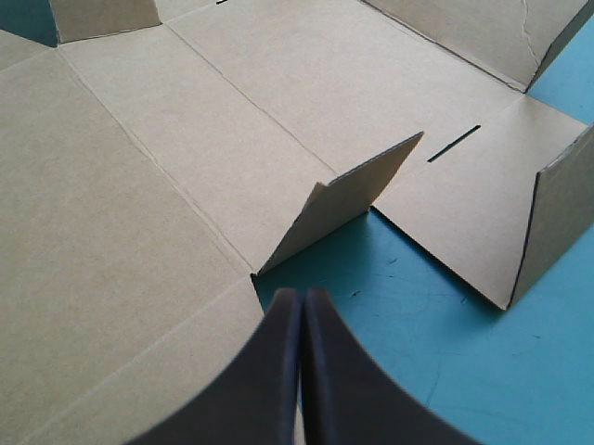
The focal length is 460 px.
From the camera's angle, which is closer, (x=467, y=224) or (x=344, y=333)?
(x=344, y=333)

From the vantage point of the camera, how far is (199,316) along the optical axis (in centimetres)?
25.7

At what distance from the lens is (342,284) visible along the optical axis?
0.896 feet

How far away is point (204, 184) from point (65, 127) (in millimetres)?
120

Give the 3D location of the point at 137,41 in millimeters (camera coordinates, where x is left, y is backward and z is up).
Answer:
(141, -412, 143)

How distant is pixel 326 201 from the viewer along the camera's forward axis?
0.224 metres

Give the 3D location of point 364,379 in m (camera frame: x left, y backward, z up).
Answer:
(-0.011, -0.078, -0.030)

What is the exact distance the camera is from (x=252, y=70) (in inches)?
15.49

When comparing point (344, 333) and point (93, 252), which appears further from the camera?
point (93, 252)

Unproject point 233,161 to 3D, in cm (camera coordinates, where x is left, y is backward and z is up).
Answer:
(4.5, -32.9, 2.8)

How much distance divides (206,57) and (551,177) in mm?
298

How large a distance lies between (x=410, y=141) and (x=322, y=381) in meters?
0.171

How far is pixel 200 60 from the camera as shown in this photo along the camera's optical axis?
1.311ft

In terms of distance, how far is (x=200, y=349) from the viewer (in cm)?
24.5

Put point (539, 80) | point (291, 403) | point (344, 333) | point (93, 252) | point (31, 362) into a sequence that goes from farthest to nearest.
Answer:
point (539, 80) → point (93, 252) → point (31, 362) → point (344, 333) → point (291, 403)

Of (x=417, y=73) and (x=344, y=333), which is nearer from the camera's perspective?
(x=344, y=333)

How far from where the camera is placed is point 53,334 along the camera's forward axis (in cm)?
24.7

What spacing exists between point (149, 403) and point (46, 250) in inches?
4.59

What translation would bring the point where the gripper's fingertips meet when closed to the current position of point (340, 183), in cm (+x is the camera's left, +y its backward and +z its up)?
(-1.9, -8.9, 4.0)

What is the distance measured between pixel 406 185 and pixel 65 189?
0.230m

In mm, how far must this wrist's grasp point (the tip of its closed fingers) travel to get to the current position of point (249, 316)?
142

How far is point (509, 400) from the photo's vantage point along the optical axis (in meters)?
0.236

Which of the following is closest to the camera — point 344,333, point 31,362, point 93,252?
point 344,333

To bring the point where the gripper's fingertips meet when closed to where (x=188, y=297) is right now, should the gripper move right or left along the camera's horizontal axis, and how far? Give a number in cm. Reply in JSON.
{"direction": "left", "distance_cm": 6.3}

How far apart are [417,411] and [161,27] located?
0.432 m

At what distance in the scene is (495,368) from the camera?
245 mm

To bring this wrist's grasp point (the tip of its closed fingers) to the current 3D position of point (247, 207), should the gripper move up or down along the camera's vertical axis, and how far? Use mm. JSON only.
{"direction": "up", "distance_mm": 28}
